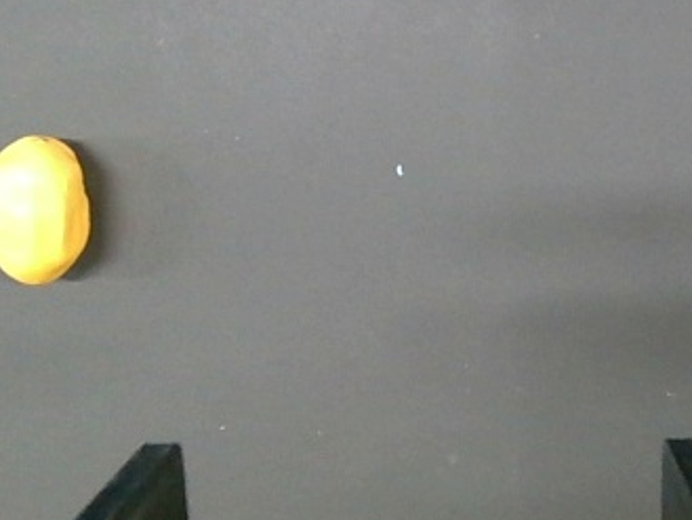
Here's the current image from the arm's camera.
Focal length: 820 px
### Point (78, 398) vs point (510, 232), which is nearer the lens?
point (510, 232)

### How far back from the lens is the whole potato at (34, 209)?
52.3 centimetres

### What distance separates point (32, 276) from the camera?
54.4 centimetres

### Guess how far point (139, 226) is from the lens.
56.5 centimetres

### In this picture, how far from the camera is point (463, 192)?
52.3 centimetres

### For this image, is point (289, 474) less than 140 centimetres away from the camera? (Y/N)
Y

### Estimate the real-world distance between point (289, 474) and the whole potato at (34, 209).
24.5 centimetres

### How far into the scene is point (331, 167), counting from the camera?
53.3 centimetres

